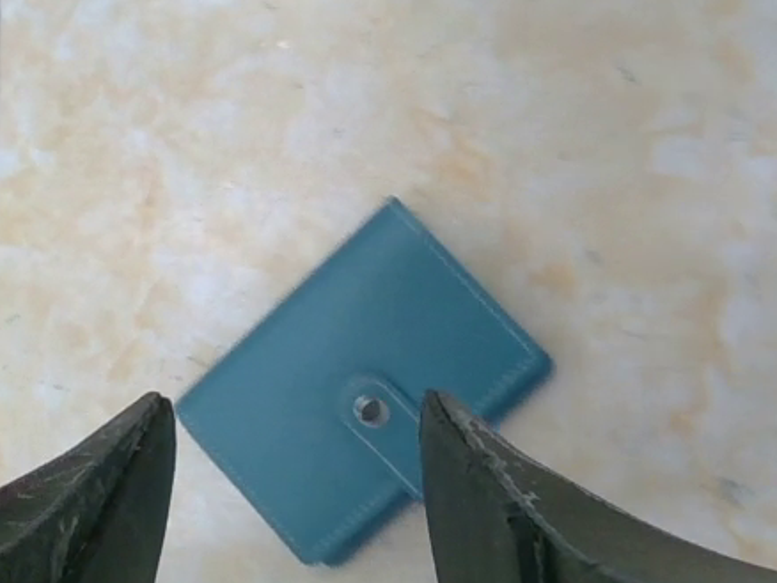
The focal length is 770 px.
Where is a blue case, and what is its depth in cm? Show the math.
Position in the image: (391, 328)
Edges: (246, 497), (475, 282)
Size in the image = √((475 - 246)² + (497 - 282)²) = 314 px
Real size ≈ 10.2 cm
Distance = focal length · real size / size in the image = 770 · 10.2 / 314 = 25.0 cm
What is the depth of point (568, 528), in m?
0.085
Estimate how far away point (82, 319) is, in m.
0.285
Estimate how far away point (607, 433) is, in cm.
25.1
